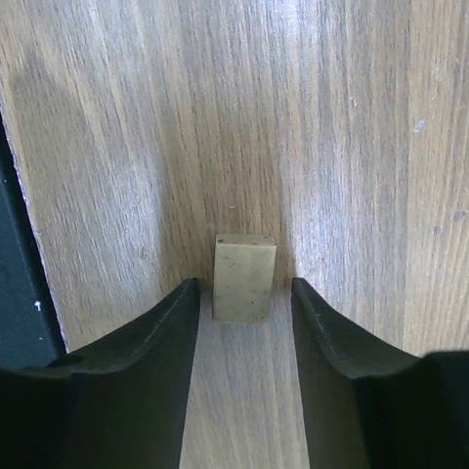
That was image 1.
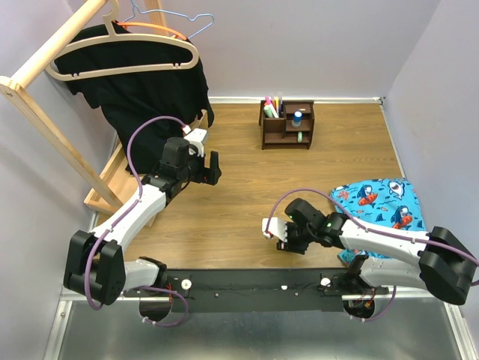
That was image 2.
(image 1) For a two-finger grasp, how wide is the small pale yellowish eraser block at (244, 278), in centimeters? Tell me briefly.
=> 2.1 cm or so.
